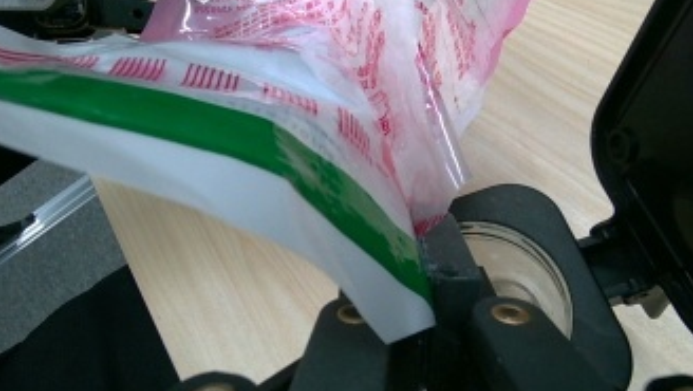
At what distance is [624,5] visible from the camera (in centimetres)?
27.8

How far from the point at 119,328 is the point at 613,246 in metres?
0.357

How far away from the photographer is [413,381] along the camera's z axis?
80mm

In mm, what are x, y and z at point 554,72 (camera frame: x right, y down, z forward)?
(123, -72, 268)

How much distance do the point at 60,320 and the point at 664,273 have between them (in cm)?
42.9

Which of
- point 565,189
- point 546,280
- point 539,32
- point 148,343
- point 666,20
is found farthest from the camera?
point 148,343

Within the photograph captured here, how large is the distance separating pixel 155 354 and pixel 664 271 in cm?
33.9

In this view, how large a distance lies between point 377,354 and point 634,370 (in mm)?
169

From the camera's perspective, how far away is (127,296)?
38.0 centimetres

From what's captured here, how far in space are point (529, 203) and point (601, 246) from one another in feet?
0.080

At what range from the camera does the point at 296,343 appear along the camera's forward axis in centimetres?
23.2

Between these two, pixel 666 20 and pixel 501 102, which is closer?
pixel 666 20

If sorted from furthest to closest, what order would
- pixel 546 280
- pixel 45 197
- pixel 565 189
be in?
pixel 45 197 > pixel 565 189 > pixel 546 280

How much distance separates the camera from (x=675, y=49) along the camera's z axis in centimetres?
10.1

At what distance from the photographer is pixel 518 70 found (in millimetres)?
277

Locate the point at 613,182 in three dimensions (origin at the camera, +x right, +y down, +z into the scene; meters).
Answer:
(0.077, -0.004, 0.129)

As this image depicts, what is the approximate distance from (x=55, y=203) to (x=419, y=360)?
4.446 feet

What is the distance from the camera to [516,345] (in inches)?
2.48

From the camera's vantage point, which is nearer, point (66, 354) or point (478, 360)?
point (478, 360)

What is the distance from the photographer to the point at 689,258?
0.355ft

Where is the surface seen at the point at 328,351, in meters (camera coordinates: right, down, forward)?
(-0.003, 0.023, 0.066)

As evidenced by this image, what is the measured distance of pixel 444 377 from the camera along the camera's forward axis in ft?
0.258

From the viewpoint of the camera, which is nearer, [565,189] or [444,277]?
[444,277]
